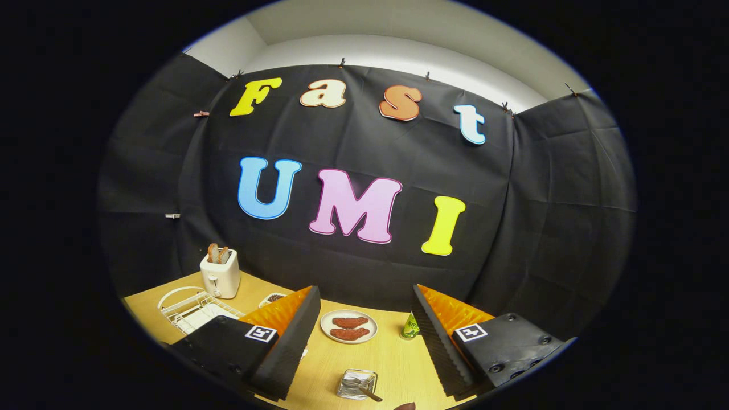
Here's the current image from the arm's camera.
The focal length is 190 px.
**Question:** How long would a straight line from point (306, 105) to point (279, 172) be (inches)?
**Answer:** approx. 15.7 in

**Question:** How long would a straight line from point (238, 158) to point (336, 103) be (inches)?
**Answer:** approx. 22.1 in

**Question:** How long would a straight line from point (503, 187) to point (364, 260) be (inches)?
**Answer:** approx. 33.0 in

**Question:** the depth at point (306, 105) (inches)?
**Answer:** approx. 28.3 in

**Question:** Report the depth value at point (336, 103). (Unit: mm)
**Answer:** approx. 733 mm

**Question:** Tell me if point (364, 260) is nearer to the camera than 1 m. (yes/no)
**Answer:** yes

